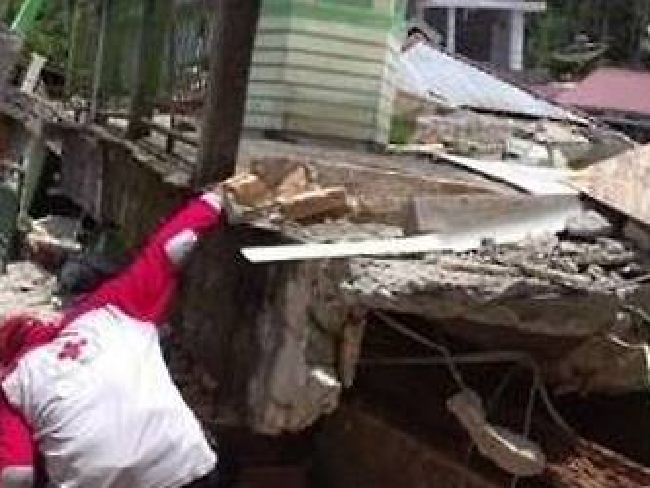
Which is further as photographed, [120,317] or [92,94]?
[92,94]

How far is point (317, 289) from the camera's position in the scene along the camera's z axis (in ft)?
13.0

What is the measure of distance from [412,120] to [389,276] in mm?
5937

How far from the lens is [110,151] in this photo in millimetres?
8029

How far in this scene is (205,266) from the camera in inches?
197

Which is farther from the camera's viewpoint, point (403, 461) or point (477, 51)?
point (477, 51)

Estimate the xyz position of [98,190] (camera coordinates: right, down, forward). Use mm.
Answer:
(-1720, -407, 8521)

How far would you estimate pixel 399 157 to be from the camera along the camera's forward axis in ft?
22.6

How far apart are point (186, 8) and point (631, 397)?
3.21 metres

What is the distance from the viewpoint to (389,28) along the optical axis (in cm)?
802

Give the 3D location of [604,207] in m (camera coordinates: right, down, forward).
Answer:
(0.99, -0.13, 4.16)

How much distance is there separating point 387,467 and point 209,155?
4.77 ft

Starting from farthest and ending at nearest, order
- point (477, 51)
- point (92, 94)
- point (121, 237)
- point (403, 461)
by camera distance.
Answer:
point (477, 51), point (92, 94), point (121, 237), point (403, 461)

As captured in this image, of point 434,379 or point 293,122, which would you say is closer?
point 434,379

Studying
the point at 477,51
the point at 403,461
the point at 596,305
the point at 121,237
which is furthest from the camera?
the point at 477,51

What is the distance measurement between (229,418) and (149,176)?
224 centimetres

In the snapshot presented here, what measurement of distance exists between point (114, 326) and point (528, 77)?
3354 cm

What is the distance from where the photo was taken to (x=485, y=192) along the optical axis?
15.0 ft

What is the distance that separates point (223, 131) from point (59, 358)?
50.1 inches

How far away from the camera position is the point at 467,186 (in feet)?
15.4

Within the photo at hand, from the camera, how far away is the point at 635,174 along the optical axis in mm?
4208

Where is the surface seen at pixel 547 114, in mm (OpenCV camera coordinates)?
(2873, -1693, 15103)

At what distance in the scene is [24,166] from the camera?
1233 cm
